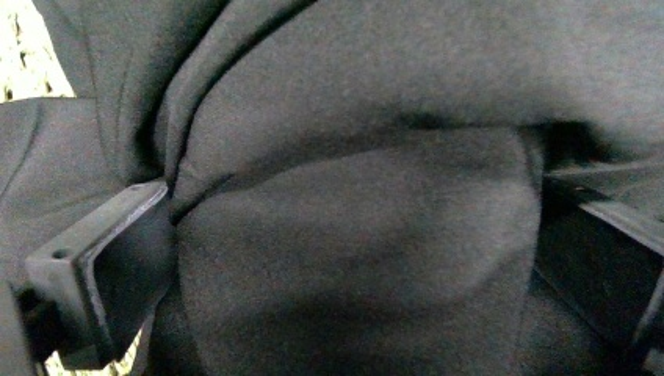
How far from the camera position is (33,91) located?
0.094 m

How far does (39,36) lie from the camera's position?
0.095 meters

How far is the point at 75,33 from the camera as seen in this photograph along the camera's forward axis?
0.308 ft

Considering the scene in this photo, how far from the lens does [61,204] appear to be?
0.096 m

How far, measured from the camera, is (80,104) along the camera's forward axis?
0.095 meters
